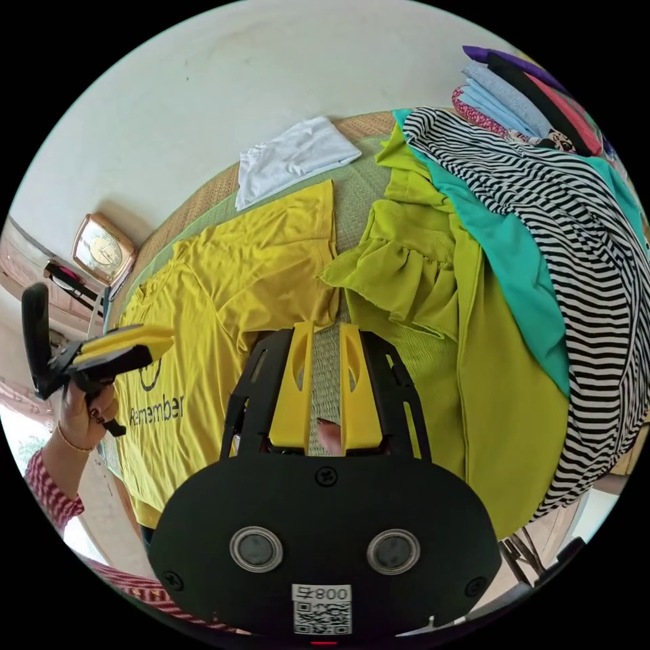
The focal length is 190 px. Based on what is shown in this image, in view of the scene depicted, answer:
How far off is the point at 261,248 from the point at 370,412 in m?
0.327

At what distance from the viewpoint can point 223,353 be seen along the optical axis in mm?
256

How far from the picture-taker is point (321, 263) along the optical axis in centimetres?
25.5

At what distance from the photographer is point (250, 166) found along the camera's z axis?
405mm

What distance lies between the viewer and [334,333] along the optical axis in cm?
22.2

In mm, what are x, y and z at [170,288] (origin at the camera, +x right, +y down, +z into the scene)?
(-400, -106, 380)

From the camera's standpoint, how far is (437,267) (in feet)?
0.620

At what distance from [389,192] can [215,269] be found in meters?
0.346

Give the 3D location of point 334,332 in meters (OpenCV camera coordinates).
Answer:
(0.008, 0.003, 0.222)

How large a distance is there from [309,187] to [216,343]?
0.347 meters

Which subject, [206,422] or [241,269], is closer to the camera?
[206,422]

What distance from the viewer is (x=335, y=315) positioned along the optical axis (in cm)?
22.4

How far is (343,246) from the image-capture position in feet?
0.843

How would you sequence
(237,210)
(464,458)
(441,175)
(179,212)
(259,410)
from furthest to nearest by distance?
(179,212) > (237,210) > (441,175) > (464,458) > (259,410)

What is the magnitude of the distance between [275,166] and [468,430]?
1.907ft

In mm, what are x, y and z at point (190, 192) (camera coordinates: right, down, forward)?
(-588, -589, 556)

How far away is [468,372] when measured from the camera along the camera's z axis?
0.141 metres

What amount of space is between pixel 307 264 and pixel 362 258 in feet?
0.369

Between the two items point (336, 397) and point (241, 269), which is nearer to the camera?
point (336, 397)

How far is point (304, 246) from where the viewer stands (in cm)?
27.7

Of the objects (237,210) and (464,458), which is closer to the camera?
(464,458)

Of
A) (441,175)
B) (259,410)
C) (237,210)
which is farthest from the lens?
(237,210)

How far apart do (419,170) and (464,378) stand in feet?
1.058
